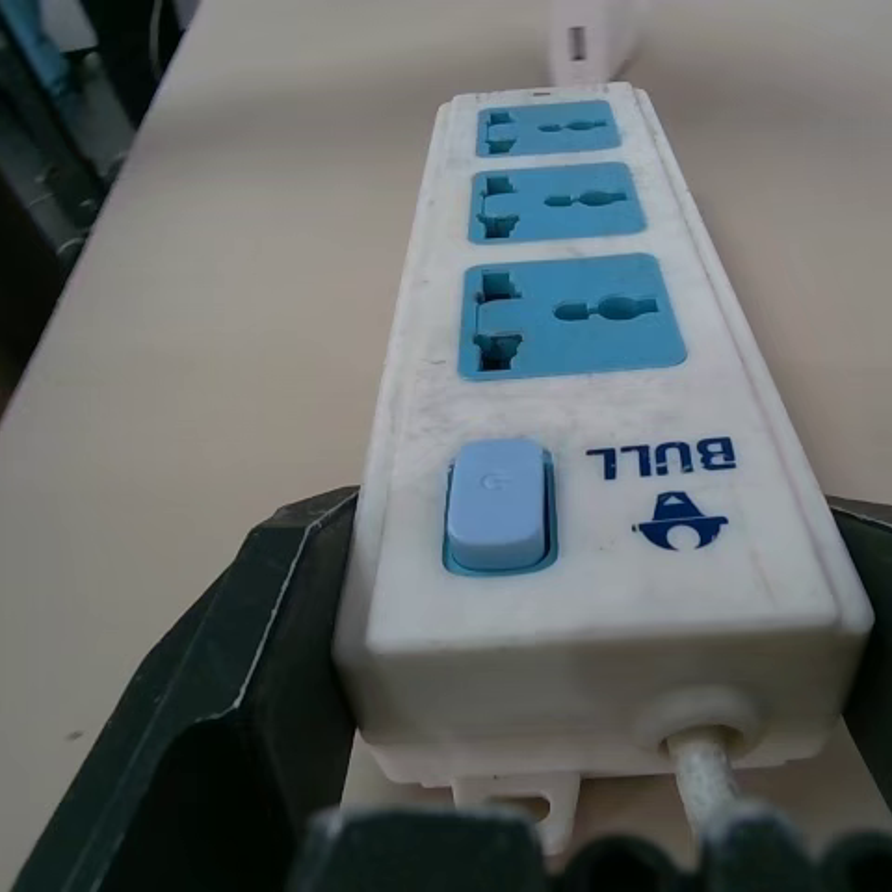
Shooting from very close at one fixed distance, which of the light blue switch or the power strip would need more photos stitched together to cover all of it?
the power strip
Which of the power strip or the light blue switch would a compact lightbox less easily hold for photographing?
the power strip
